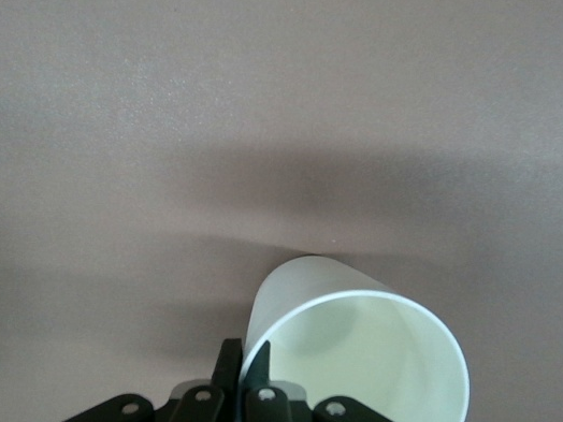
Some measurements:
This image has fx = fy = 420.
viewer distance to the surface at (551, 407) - 0.23 metres
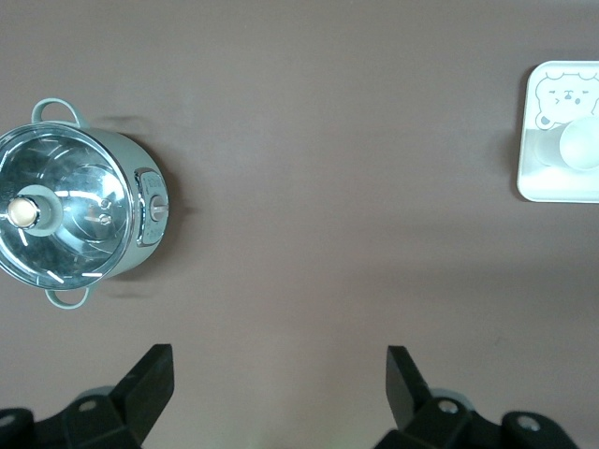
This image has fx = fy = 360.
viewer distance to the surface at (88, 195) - 0.57 metres
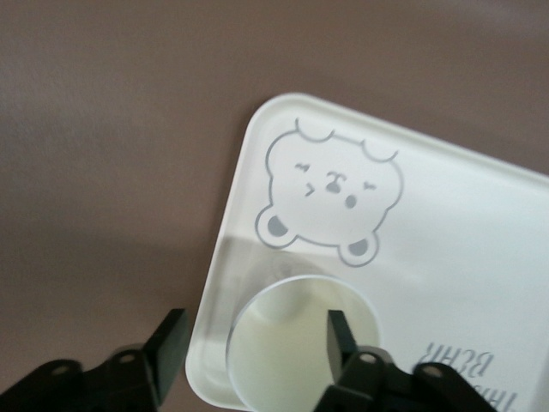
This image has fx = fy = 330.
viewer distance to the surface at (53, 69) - 0.20 metres
